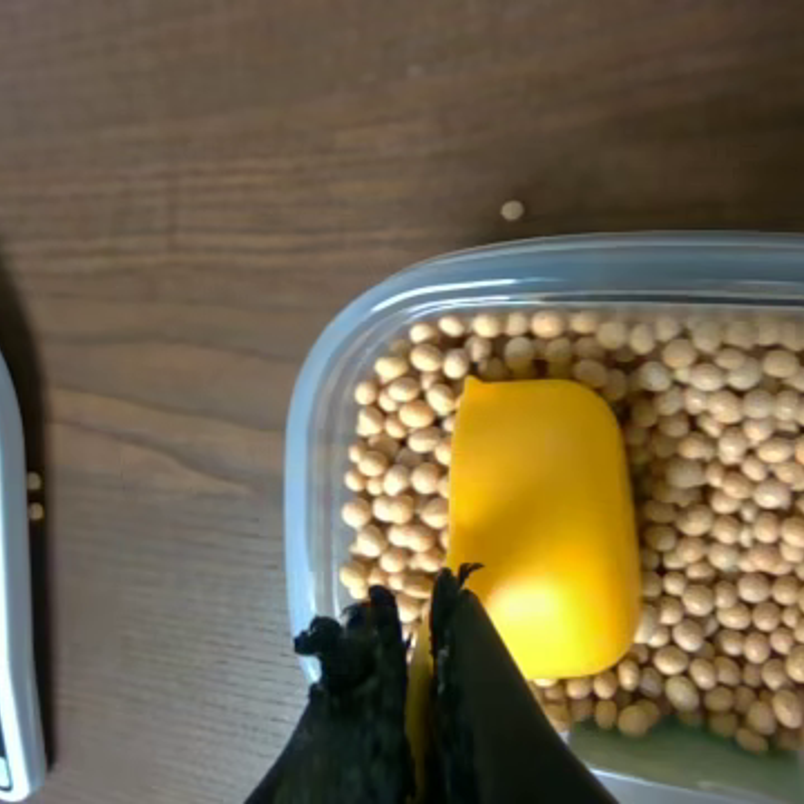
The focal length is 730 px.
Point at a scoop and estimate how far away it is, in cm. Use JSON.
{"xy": [543, 510], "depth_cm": 14.0}
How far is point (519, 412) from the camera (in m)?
0.149
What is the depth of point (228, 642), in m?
0.263
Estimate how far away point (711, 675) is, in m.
0.162
